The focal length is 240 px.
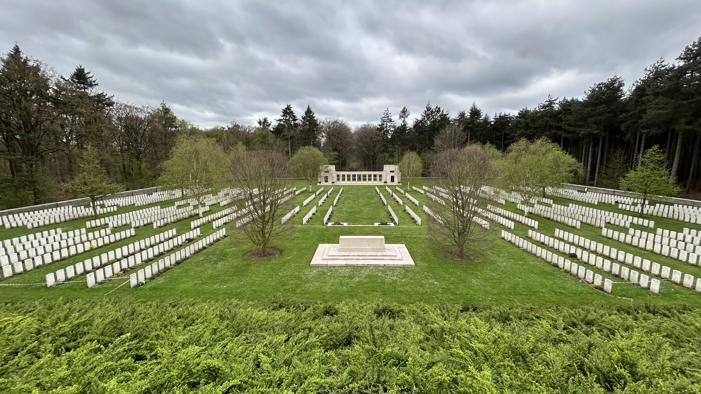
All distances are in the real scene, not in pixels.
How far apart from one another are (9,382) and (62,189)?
142 ft

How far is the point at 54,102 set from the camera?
2766 cm

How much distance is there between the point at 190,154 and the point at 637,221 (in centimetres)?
4347

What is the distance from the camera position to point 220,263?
1392 cm

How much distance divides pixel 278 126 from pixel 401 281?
59.2 m

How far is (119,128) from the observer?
4000cm

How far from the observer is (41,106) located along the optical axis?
87.3 ft

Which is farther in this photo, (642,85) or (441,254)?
(642,85)

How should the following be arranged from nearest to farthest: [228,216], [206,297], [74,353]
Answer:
[74,353] → [206,297] → [228,216]

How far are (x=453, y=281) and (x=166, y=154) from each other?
179 feet

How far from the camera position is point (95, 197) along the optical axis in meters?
23.7

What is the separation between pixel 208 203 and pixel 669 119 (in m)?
56.9

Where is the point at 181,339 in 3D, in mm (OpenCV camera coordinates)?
(-3742, 3171, 5418)

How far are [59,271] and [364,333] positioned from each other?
48.5ft

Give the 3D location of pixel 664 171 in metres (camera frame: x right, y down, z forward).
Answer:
(28.97, -2.39, 22.58)

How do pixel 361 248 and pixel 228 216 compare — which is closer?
pixel 361 248

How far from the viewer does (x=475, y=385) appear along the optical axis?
4.15 m

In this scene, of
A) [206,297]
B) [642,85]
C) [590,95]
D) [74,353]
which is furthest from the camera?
[590,95]

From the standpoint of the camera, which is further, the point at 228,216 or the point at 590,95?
the point at 590,95

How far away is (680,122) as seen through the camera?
27.3 meters

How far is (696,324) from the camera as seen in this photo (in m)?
6.92

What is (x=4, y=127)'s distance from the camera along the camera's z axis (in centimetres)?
2556

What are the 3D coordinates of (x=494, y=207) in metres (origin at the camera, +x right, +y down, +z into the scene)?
(14.35, 1.05, 24.38)
